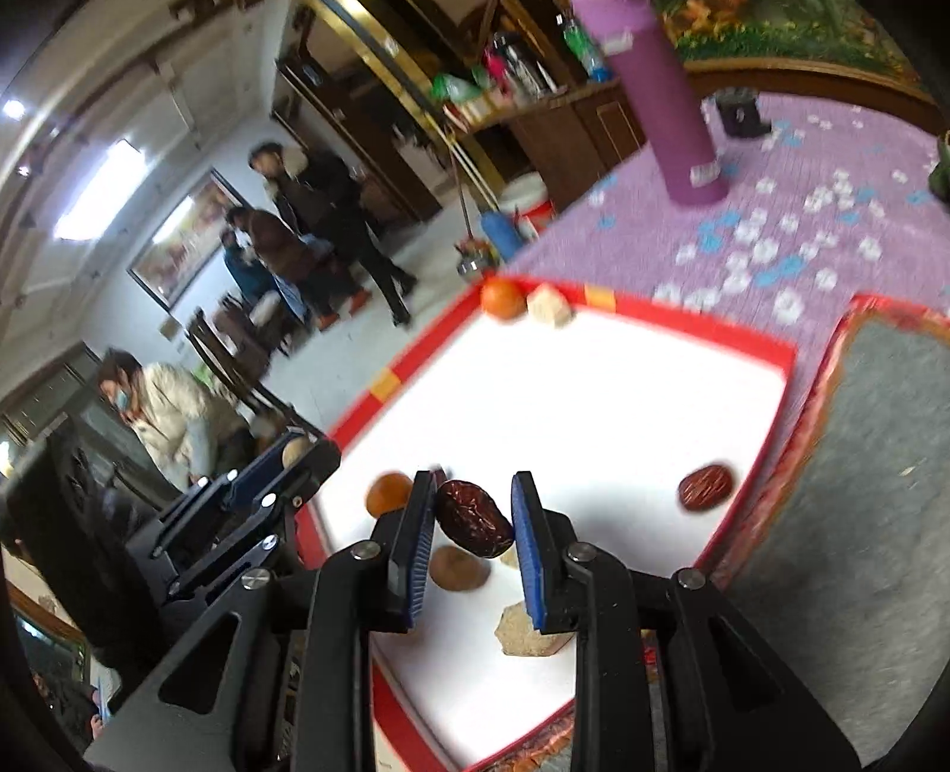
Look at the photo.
Operator: Teleop here, how wide is the wrinkled dark red date so I can set the jaws?
Robot: 1.9 cm
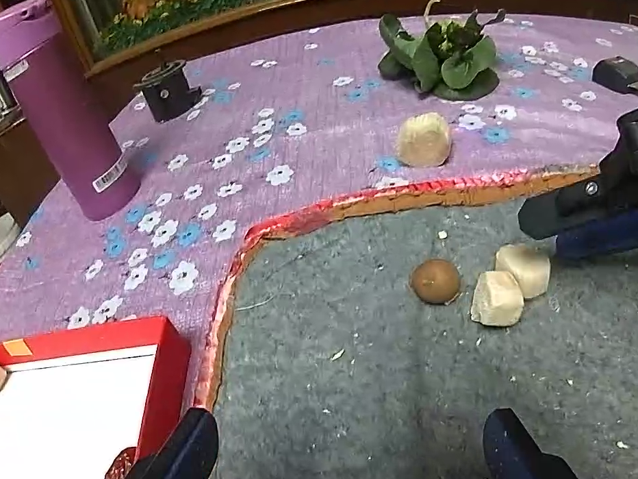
Operator: Teleop here, how wide is the brown fruit so I can set the jaws?
A: 4.6 cm B: 2.3 cm
Robot: B
